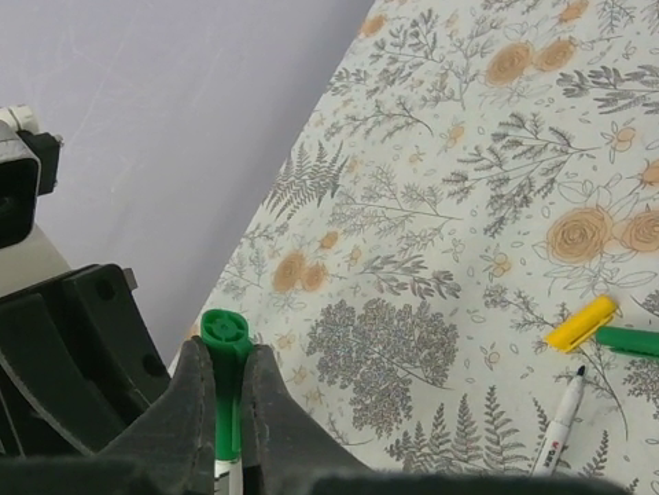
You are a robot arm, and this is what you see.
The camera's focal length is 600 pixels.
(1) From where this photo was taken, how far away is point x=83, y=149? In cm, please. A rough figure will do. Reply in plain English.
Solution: It's 62 centimetres away.
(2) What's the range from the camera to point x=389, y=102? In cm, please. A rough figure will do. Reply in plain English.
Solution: I'd estimate 61 centimetres.
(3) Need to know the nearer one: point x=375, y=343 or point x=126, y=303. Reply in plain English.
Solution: Point x=126, y=303, it seems.
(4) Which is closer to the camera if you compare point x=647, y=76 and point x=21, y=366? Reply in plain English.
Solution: Point x=21, y=366 is in front.
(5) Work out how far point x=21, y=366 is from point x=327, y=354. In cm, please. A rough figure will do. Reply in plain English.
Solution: That's roughly 35 centimetres.
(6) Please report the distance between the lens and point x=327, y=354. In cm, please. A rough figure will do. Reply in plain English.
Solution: Close to 51 centimetres.
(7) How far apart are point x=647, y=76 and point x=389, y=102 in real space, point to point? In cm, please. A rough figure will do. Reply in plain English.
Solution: About 24 centimetres apart.
